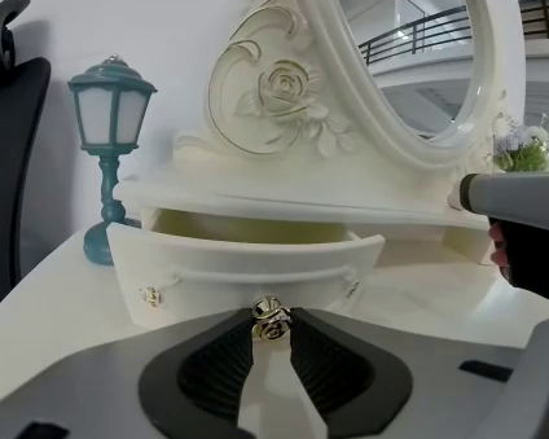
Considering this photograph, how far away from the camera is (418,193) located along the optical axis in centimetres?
31.2

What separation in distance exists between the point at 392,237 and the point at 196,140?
0.36 m

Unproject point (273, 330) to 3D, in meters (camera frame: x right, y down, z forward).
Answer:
(0.000, 0.063, 0.102)

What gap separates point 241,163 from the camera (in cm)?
22.7

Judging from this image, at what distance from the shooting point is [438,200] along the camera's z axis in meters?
0.30

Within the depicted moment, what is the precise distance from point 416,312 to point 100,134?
34.4 cm

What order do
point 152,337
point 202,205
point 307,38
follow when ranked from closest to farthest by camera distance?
point 152,337
point 202,205
point 307,38

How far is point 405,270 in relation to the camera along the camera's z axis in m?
0.25

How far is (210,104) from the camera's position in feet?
0.62

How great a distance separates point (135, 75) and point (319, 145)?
8.55 inches

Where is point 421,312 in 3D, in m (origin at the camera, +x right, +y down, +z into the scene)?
(0.160, 0.103, 0.175)

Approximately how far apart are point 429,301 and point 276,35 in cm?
36.2

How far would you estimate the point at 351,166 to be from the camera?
266mm

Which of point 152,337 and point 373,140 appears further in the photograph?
point 373,140

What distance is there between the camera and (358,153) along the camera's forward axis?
0.854ft

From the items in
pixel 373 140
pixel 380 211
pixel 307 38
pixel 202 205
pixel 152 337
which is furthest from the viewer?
pixel 373 140

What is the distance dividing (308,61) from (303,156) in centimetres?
11.9

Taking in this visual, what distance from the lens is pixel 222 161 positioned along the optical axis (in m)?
0.22

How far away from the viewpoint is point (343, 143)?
9.82 inches

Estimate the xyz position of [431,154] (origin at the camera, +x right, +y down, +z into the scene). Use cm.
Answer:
(27.4, -10.9, 27.6)

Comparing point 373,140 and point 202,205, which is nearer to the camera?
point 202,205

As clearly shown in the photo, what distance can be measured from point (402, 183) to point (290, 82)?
0.25m
